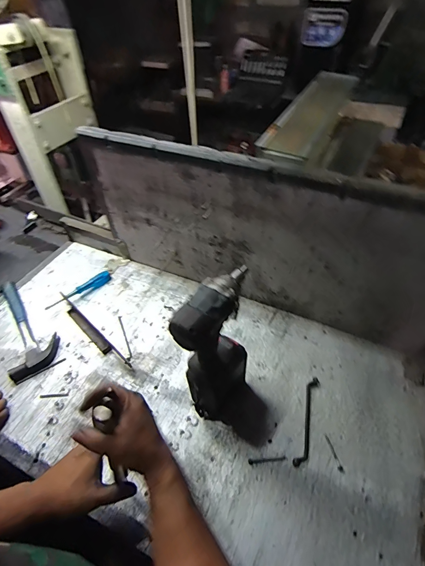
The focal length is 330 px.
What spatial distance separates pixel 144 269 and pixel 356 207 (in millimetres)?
642

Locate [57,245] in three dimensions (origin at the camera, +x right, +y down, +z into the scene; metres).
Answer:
(-0.552, -0.134, 1.181)

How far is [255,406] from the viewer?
27.77 inches

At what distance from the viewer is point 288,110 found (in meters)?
0.886

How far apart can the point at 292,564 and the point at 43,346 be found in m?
0.711

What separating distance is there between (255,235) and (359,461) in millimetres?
498

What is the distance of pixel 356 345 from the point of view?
0.806 metres

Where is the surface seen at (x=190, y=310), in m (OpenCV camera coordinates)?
(-0.032, 0.040, 0.476)

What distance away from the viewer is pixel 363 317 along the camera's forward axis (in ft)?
2.548

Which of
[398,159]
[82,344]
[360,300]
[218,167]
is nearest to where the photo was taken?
[218,167]

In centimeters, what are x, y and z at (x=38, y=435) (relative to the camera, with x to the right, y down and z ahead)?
(-36.1, 31.7, 68.9)

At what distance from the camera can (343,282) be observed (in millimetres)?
731

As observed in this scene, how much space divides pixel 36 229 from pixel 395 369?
123.6cm

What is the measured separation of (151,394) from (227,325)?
254 mm

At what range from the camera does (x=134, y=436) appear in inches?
16.84

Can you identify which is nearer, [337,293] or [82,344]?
[337,293]

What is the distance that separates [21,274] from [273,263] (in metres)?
0.809

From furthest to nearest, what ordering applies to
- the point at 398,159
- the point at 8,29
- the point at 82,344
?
1. the point at 398,159
2. the point at 8,29
3. the point at 82,344

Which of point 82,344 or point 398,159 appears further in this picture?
point 398,159

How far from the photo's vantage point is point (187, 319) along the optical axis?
0.463 m

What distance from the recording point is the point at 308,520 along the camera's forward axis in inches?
22.69

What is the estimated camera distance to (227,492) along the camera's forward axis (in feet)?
1.995
